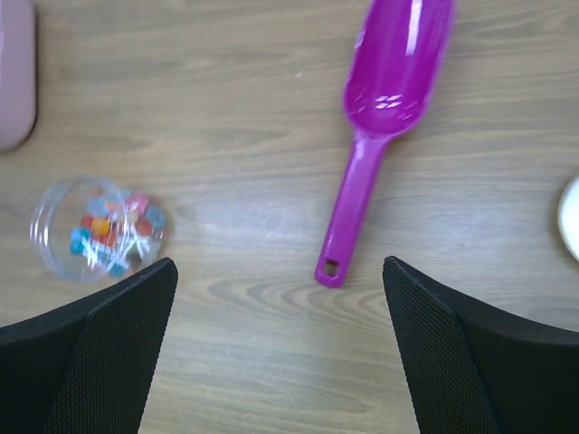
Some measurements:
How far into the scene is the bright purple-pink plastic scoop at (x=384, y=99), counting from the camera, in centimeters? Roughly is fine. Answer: 27 cm
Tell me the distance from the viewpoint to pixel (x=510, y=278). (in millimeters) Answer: 246 mm
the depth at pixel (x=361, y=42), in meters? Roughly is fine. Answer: 0.25 m
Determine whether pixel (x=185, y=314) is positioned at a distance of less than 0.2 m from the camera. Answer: no
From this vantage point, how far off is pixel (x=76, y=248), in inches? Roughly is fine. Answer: 12 in
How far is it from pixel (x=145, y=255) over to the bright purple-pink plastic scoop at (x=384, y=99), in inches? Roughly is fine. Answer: 9 in
